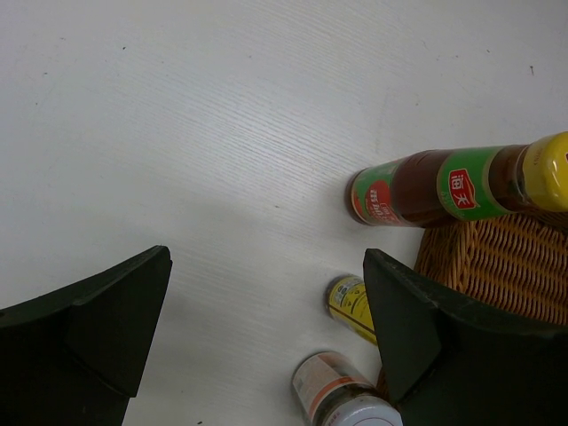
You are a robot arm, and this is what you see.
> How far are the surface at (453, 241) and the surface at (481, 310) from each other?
~227mm.
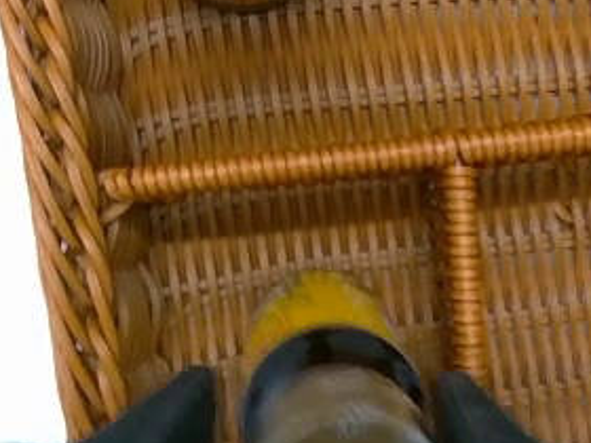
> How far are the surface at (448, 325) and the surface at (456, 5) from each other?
~102mm.
